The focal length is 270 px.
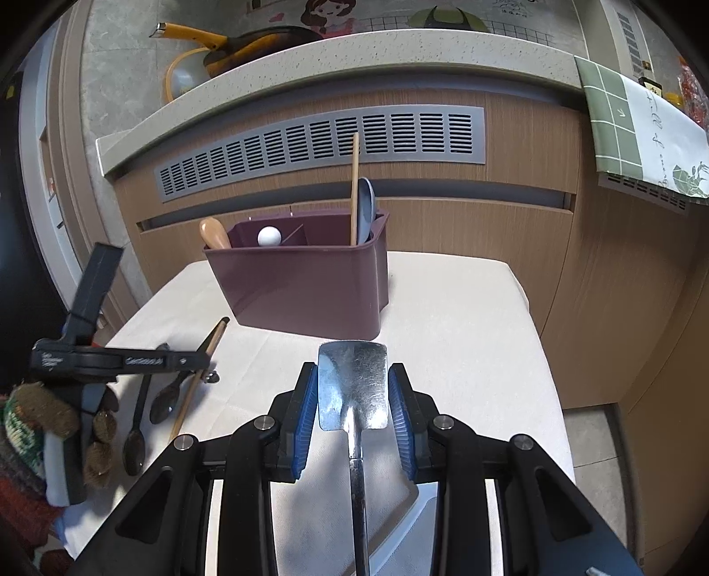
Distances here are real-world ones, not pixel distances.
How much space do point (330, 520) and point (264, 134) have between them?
0.455 meters

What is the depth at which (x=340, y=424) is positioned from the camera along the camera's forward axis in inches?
4.51

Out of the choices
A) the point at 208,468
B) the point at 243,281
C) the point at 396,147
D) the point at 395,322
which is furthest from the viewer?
the point at 396,147

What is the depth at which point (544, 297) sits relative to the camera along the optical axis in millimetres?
376

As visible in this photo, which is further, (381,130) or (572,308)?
(572,308)

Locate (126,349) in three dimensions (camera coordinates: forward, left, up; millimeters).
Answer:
(135, 153, -33)

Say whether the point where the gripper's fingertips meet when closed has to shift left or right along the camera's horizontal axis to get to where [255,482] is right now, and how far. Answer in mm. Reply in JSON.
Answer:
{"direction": "left", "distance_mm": 25}

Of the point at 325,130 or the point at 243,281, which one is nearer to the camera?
the point at 243,281

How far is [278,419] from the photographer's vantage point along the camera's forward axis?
83mm

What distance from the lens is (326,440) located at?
0.600 ft

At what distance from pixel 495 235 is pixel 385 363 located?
31.6 cm

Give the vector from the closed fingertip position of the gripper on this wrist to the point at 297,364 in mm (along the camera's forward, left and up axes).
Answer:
(121, 54, -25)

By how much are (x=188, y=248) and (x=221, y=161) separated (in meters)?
0.217

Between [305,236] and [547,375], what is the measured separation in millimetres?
285

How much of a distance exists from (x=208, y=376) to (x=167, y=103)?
2.712 ft

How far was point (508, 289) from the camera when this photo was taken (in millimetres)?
305

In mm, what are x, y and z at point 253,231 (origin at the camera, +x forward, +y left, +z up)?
(310, 121, 83)

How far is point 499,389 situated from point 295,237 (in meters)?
0.243

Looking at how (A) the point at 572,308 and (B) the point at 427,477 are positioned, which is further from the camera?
(A) the point at 572,308

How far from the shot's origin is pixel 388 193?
365mm

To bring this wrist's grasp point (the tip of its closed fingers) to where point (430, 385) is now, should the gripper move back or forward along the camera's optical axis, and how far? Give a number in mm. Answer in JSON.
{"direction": "forward", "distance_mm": 85}

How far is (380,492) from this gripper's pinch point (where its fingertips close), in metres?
0.092

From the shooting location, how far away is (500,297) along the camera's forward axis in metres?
0.294

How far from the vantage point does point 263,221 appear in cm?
30.0

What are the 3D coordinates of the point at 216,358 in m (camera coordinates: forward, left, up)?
(0.267, 0.149, -0.063)

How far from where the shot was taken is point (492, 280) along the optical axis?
1.069ft

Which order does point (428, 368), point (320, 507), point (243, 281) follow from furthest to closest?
1. point (243, 281)
2. point (428, 368)
3. point (320, 507)
